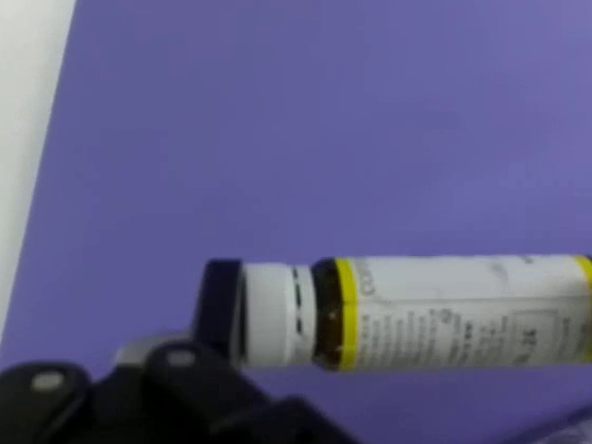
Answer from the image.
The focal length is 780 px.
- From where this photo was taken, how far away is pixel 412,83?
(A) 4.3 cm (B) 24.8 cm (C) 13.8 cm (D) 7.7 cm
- B
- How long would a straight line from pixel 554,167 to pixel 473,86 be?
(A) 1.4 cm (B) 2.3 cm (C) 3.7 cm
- C
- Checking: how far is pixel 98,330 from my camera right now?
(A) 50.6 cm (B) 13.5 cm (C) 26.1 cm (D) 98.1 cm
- C
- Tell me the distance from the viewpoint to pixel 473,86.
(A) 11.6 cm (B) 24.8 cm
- B
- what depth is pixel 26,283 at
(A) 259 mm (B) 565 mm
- A
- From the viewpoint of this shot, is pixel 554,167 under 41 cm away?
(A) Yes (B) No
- A
